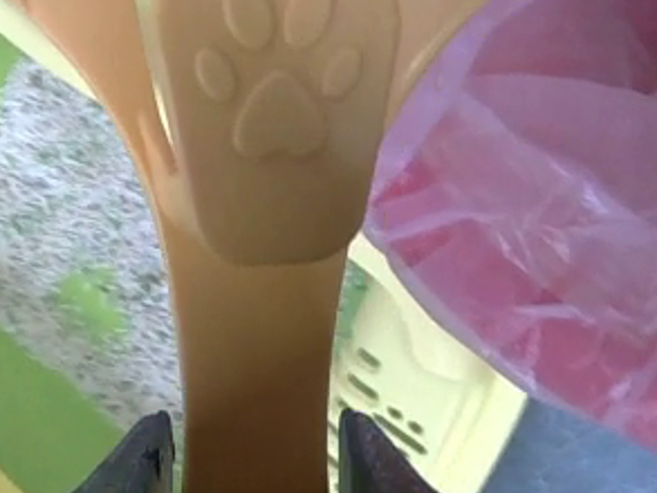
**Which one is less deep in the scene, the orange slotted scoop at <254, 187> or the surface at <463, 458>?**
orange slotted scoop at <254, 187>

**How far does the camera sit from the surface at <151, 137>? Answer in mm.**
93

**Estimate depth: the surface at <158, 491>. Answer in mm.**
109

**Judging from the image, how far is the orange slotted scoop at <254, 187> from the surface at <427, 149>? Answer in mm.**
97

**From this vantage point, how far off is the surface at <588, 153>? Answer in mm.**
229

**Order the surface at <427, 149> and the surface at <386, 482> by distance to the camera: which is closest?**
surface at <386, 482>

